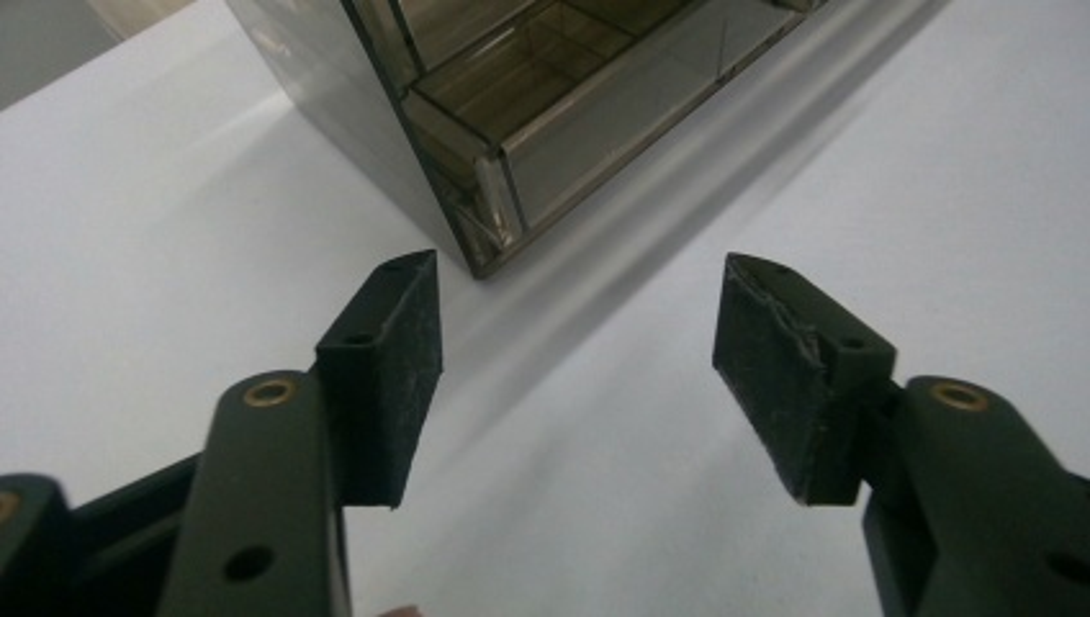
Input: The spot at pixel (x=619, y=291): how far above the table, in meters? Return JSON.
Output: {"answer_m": 0.000}
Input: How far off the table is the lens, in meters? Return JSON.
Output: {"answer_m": 0.150}
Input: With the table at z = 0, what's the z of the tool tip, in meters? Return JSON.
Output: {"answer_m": 0.058}
